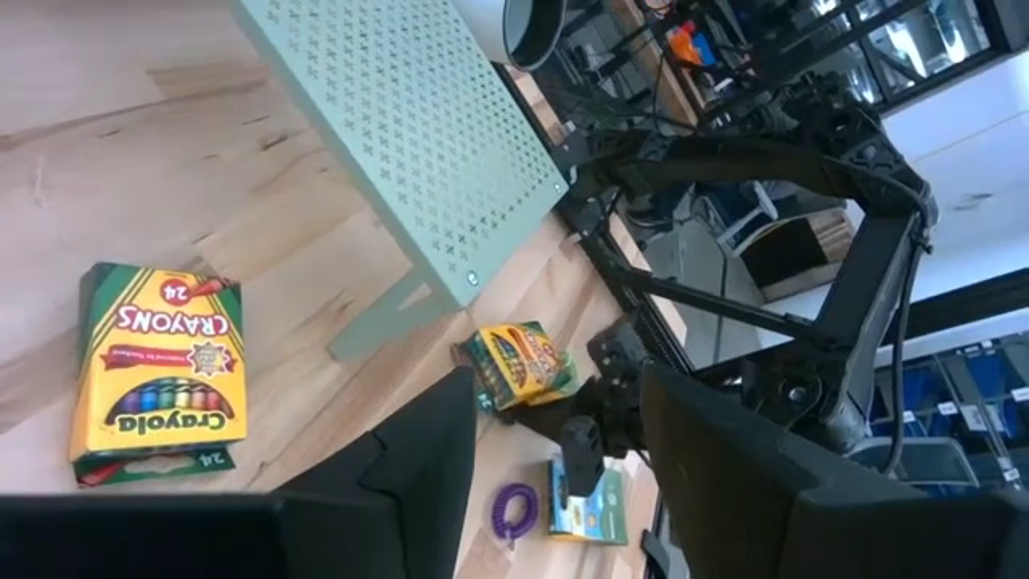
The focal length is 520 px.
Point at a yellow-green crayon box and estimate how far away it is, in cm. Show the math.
Pixel: (163, 391)
Opposite edges: (157, 271), (157, 452)
Apparent size = 452 - 271 = 181 px
True size ~ 9.8 cm
Depth = focal length * true size / apparent size = 520 * 9.8 / 181 = 28.2 cm
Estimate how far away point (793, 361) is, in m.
0.393
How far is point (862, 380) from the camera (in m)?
0.386
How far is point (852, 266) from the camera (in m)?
0.414
